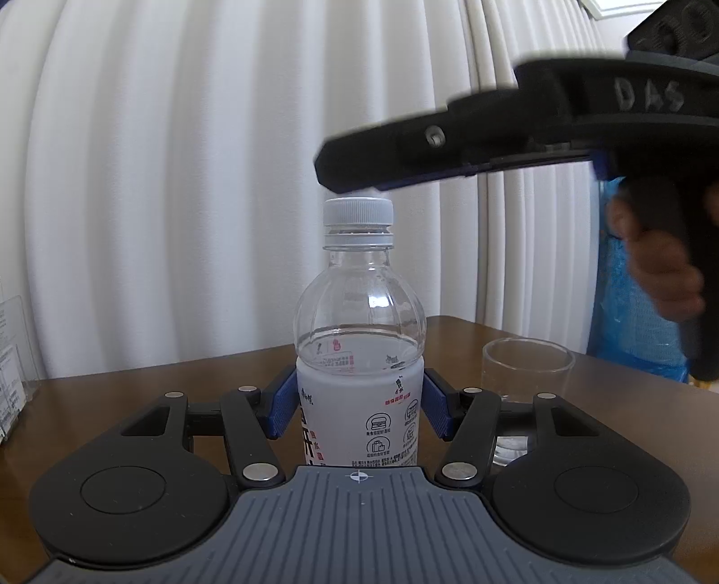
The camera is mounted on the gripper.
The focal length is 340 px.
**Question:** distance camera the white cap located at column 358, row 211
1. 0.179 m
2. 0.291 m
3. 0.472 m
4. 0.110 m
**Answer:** 4. 0.110 m

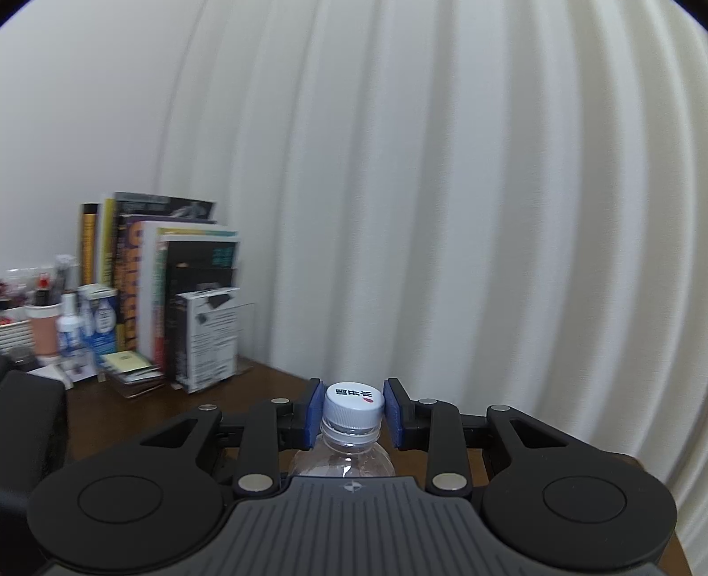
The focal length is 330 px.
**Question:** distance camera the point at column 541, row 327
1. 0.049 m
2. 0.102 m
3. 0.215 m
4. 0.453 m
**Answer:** 4. 0.453 m

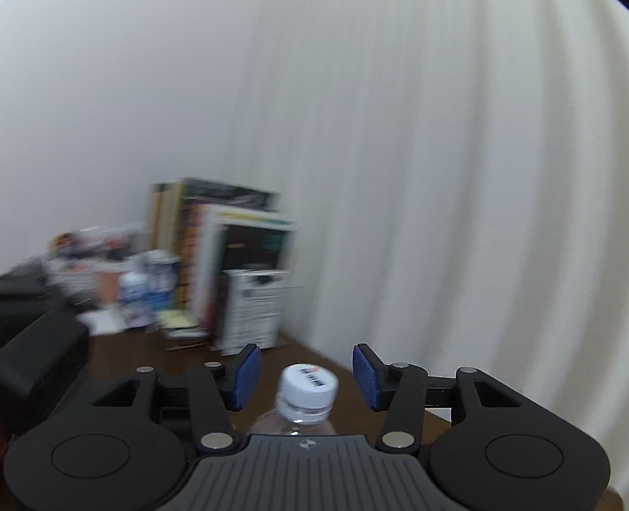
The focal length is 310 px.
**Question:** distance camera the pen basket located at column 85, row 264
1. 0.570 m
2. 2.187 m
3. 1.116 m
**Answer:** 1. 0.570 m

